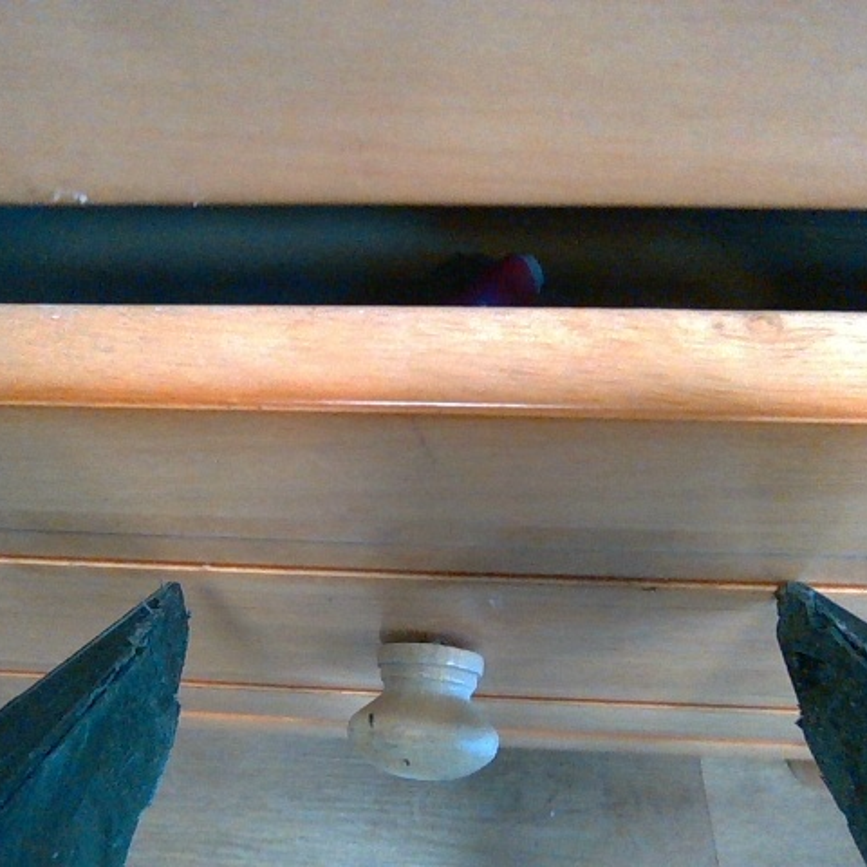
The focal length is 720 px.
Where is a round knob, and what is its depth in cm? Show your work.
Position in the image: (423, 712)
Edge pixels: (408, 776), (459, 641)
Size in pixels = √((459 - 408)² + (776 - 641)²) = 144 px
Real size ≈ 2.4 cm
Distance from the camera = focal length · real size / size in pixels = 720 · 2.4 / 144 = 12.0 cm
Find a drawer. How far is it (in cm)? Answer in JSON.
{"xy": [412, 360], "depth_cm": 6.8}
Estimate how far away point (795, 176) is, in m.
0.067
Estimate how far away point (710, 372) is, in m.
0.066
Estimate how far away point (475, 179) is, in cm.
7.1
